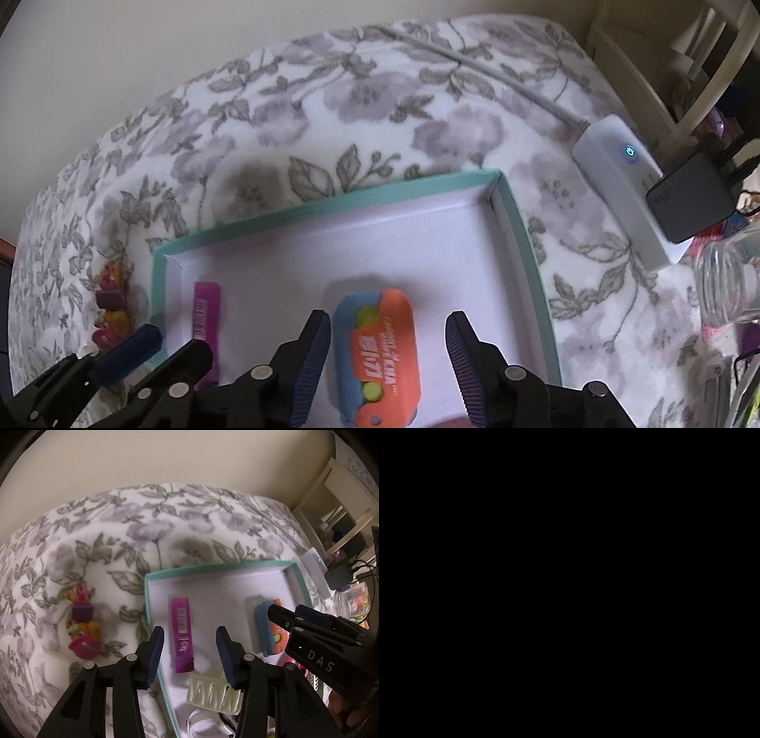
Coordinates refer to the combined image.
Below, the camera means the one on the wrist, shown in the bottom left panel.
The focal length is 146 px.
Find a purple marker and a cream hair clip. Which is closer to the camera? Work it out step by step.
Purple marker: pixel (181, 635), depth: about 14.3 cm
Cream hair clip: pixel (214, 694), depth: about 9.8 cm
Comparison: 9.8 < 14.3
Closer: cream hair clip
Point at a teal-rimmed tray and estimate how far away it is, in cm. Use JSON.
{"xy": [213, 568], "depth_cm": 16.4}
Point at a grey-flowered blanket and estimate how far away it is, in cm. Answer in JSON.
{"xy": [146, 532], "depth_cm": 19.5}
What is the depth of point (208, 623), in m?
0.162
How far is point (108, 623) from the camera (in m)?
0.146
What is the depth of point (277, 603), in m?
0.161
